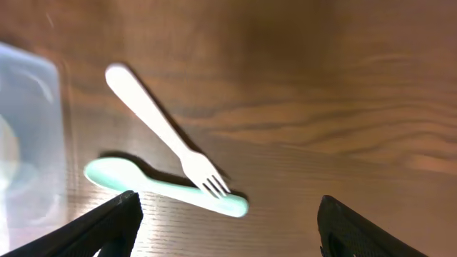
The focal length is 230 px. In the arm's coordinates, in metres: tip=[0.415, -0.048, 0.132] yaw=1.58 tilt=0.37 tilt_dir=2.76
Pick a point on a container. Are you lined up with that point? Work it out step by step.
Container: at (28, 143)
Spot straight below the gripper: (206, 150)
Error right in the image: about -0.164 m
Error up in the image: about 0.009 m
Image right, in the arm's axes = (cos(yaw), sin(yaw)) = (cos(1.58), sin(1.58)) = (-0.009, 1.000)
Image up, in the arm's axes = (-sin(yaw), cos(yaw)) = (-1.000, -0.009)
Move = error right * image right + error up * image up = -0.164 * (-0.009, 1.000) + 0.009 * (-1.000, -0.009) = (-0.008, -0.164) m
New position = tip + move = (0.415, -0.048) + (-0.008, -0.164) = (0.407, -0.212) m
Length of the move = sqrt((-0.008)^2 + (-0.164)^2) = 0.164 m
Lined up (within 0.02 m)? 0.164 >= 0.02, so no
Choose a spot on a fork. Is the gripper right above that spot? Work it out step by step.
Fork: at (164, 132)
Spot straight below the gripper: (206, 150)
Error right in the image: about -0.040 m
Error up in the image: about 0.018 m
Image right, in the arm's axes = (cos(yaw), sin(yaw)) = (cos(1.58), sin(1.58)) = (-0.009, 1.000)
Image up, in the arm's axes = (-sin(yaw), cos(yaw)) = (-1.000, -0.009)
Move = error right * image right + error up * image up = -0.040 * (-0.009, 1.000) + 0.018 * (-1.000, -0.009) = (-0.018, -0.040) m
New position = tip + move = (0.415, -0.048) + (-0.018, -0.040) = (0.397, -0.088) m
Length of the move = sqrt((-0.018)^2 + (-0.040)^2) = 0.044 m
Lined up (within 0.02 m)? 0.044 >= 0.02, so no
